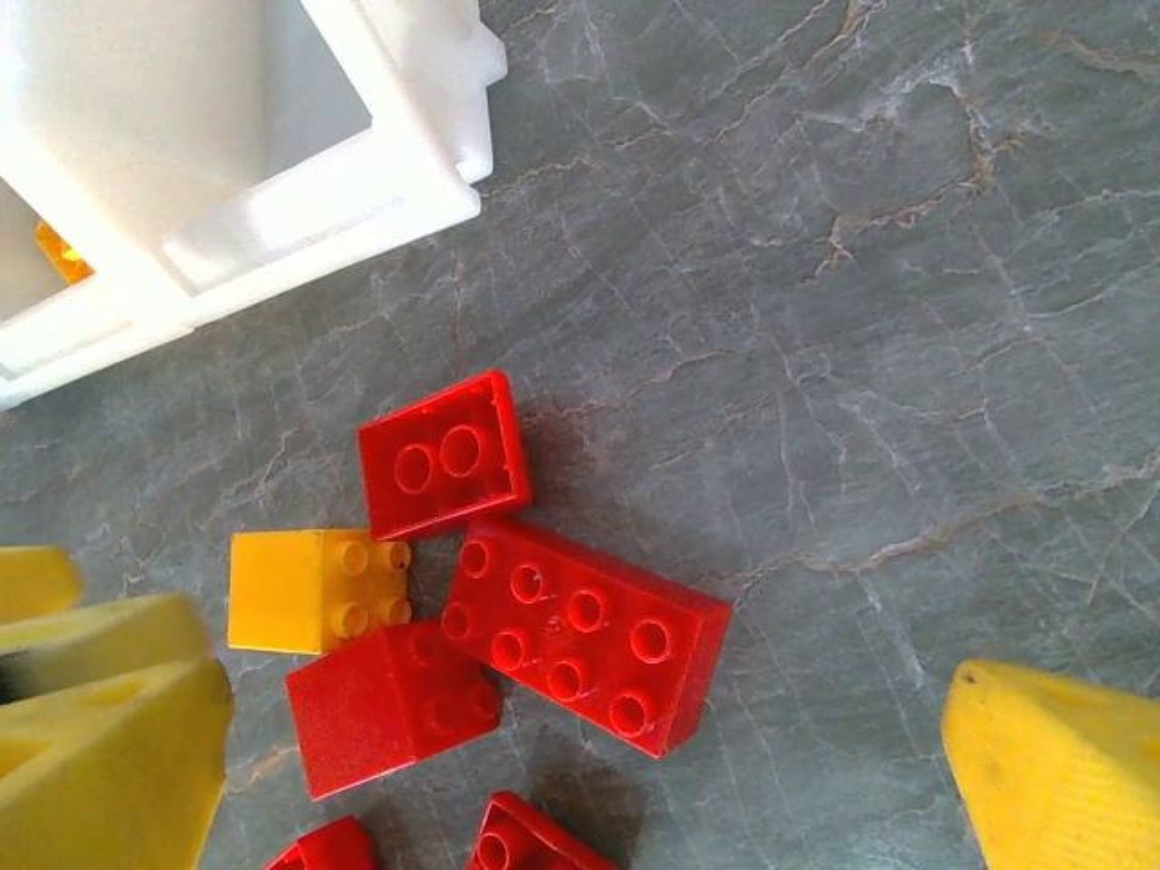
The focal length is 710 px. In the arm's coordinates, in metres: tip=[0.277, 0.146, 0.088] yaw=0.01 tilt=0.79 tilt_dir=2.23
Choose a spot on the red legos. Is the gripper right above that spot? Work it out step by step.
Red legos: at (580, 631)
Where the gripper would land: (764, 632)
Gap right in the picture ≈ -0.034 m
Gap up in the picture ≈ 0.000 m
Picture right, in the arm's axes = (cos(yaw), sin(yaw)) = (cos(0.01), sin(0.01)) = (1.000, 0.010)
Picture up, in the arm's axes = (-sin(yaw), cos(yaw)) = (-0.010, 1.000)
Move = gap right * picture right + gap up * picture up = -0.034 * (1.000, 0.010) + 0.000 * (-0.010, 1.000) = (-0.034, 0.000) m
New position = tip + move = (0.277, 0.146) + (-0.034, 0.000) = (0.243, 0.146) m
Distance to move = sqrt((-0.034)^2 + 0.000^2) = 0.034 m
Lined up (within 0.02 m)? 0.034 >= 0.02, so no
